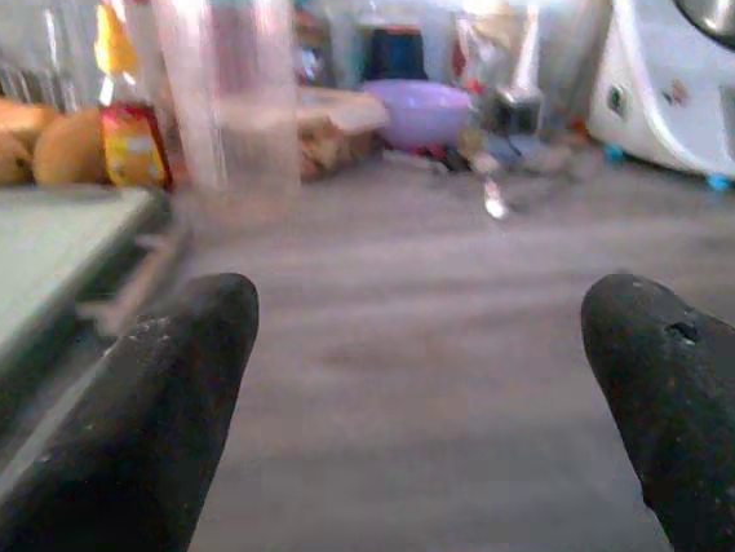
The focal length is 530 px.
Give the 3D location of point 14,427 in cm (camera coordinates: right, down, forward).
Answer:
(-13.6, 5.8, 21.0)

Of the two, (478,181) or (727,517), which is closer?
(727,517)

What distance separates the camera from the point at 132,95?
0.422 m

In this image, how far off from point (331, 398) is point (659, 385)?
16.1cm

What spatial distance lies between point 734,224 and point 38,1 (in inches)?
27.74

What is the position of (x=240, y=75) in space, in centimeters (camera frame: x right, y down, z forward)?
(-8.6, -13.6, 36.4)

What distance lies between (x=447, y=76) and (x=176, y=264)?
0.476 meters

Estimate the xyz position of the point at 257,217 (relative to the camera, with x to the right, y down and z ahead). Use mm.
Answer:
(-82, -43, 401)

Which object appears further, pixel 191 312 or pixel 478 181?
pixel 478 181

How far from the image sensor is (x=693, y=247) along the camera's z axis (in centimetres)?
35.0

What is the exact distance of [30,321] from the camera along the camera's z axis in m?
0.241

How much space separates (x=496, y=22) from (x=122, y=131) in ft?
1.474

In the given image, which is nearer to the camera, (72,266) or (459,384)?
(459,384)

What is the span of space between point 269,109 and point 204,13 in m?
0.075

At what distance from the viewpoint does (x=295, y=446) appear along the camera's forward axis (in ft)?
0.643

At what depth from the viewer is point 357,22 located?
2.127 ft

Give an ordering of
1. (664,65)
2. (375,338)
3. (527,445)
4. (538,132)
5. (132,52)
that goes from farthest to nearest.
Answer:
(538,132)
(664,65)
(132,52)
(375,338)
(527,445)

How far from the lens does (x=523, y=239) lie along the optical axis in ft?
1.189

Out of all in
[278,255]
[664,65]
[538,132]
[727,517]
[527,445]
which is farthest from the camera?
[538,132]

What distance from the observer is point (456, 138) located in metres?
0.558

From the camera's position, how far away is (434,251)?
34.8 cm

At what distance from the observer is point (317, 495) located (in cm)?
17.6

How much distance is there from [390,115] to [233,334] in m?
0.499
